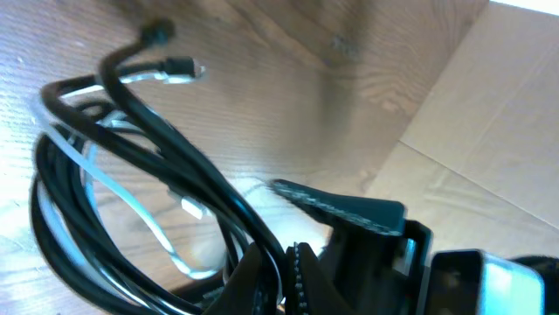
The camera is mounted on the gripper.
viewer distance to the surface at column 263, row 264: 0.085 metres
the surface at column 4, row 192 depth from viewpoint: 0.201 metres
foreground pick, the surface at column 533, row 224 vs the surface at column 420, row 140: the surface at column 533, row 224
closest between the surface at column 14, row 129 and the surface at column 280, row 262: the surface at column 280, row 262
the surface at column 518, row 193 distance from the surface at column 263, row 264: 0.818 metres
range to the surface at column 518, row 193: 0.669 metres
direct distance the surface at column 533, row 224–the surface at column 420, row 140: 0.316 metres
